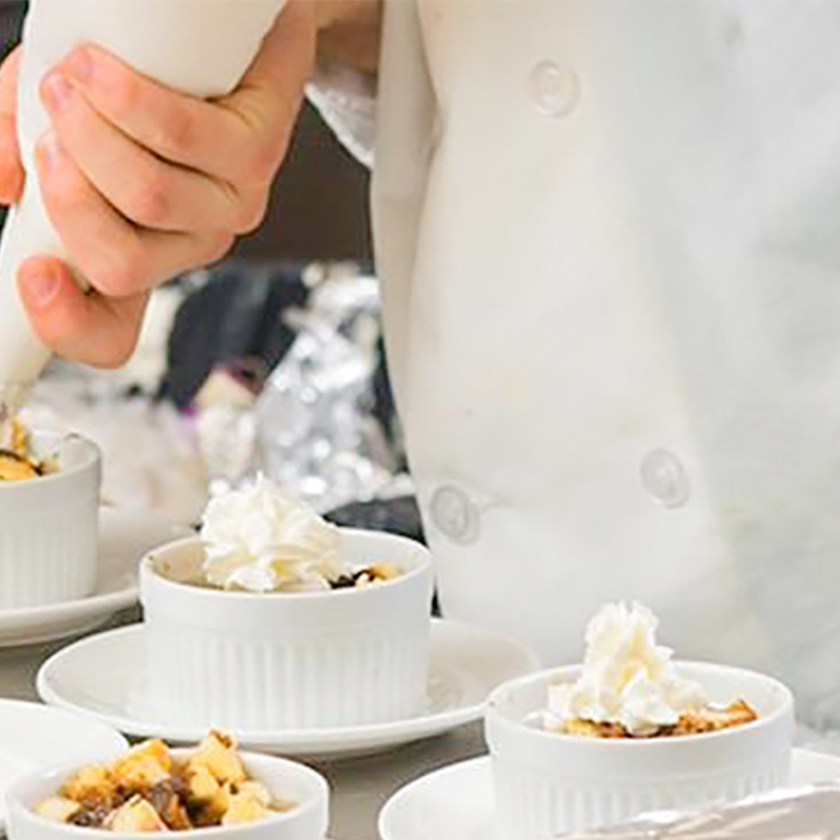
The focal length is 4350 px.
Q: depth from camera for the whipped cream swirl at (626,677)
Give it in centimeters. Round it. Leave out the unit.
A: 124
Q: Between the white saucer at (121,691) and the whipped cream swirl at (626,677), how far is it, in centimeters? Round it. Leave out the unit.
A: 22
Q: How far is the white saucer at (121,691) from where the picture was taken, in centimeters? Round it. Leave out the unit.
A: 141
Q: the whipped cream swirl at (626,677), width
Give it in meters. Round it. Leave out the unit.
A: 0.04
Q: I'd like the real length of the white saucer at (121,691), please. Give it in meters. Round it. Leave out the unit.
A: 0.16
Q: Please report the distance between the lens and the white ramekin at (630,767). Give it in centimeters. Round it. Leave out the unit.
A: 123
